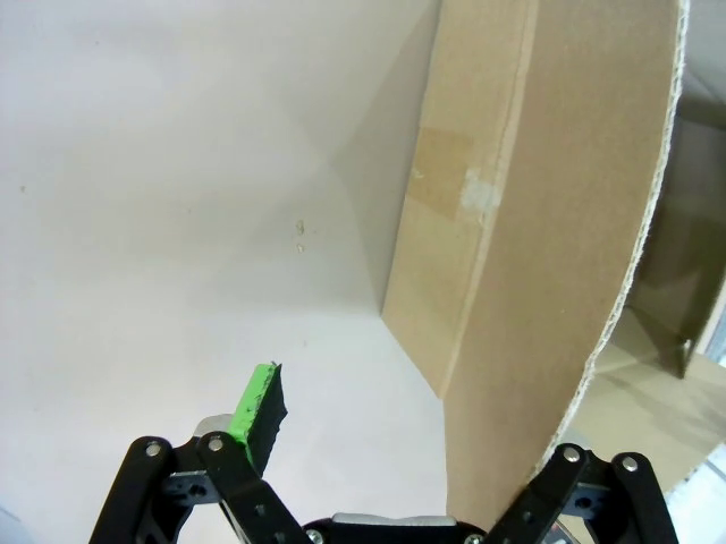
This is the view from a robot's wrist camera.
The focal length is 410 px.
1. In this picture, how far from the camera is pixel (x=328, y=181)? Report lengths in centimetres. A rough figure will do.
27 cm
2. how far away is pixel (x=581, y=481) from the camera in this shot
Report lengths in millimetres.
83 mm
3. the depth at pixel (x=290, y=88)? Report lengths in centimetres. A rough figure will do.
23 cm
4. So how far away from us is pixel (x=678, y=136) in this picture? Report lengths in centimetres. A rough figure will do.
34 cm
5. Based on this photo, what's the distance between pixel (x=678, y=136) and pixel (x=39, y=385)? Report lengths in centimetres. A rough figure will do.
66 cm
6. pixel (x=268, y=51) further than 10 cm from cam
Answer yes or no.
yes
